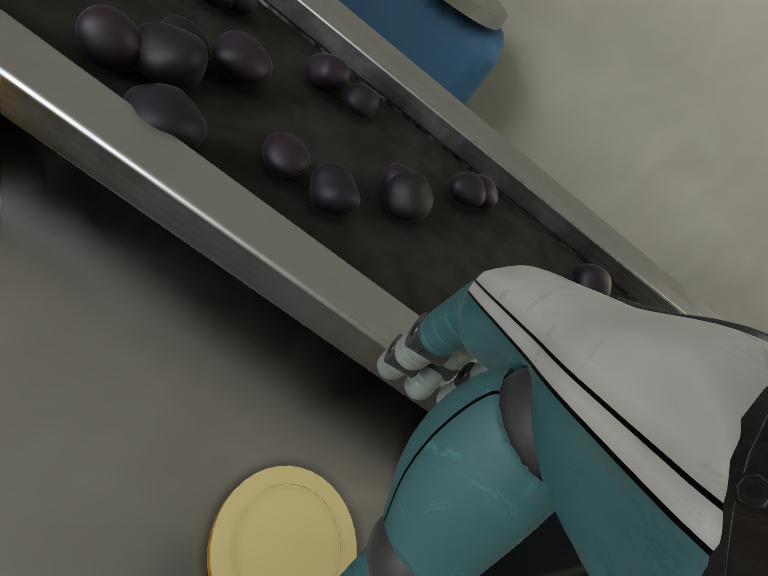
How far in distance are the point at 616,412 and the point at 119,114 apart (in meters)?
0.346

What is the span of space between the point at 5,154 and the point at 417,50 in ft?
4.652

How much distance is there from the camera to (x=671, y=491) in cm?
5.3

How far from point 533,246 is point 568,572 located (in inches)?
18.14

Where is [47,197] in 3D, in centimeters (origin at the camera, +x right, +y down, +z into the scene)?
(-23.5, -6.3, 32.0)

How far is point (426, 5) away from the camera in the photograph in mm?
1429

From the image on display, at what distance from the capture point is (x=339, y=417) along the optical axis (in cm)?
34.4

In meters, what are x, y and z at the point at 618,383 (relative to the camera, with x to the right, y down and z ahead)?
(0.034, 0.014, 0.066)

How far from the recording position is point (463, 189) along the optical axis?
557mm

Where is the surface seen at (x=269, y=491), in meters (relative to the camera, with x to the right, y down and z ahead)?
(-0.070, 0.124, 0.280)

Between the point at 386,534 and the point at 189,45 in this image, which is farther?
the point at 189,45

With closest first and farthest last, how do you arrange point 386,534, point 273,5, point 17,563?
point 386,534, point 17,563, point 273,5

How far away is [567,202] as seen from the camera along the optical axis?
757 millimetres

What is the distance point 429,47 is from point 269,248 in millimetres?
1420

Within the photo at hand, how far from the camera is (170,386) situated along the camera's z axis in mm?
290

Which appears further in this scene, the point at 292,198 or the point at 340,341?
the point at 292,198

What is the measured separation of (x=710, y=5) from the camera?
5.547 ft

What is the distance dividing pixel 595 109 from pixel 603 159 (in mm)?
232

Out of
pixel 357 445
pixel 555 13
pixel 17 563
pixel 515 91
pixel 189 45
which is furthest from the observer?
pixel 515 91

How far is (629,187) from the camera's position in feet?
7.009

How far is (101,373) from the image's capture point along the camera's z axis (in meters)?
0.272

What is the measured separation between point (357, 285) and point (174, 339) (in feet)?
0.426

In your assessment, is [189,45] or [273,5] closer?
[189,45]
